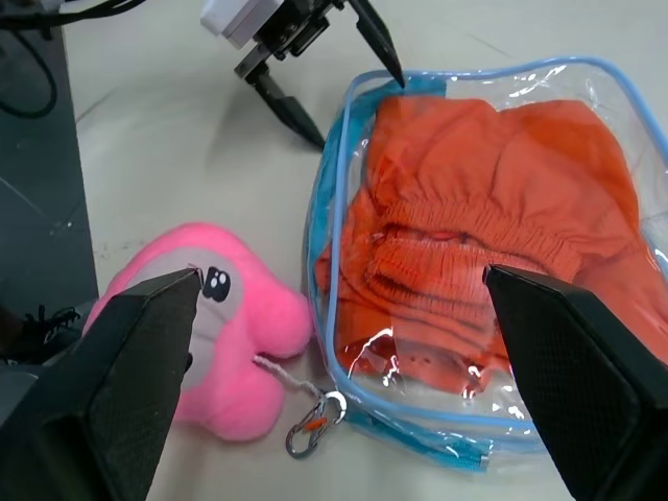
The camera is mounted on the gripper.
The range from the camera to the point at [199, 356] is 17.2cm.
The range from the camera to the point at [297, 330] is 19.5cm.
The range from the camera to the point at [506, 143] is 25.2cm.
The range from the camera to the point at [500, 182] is 23.4cm.
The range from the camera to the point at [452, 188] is 23.2cm.
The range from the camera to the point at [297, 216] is 27.6cm.
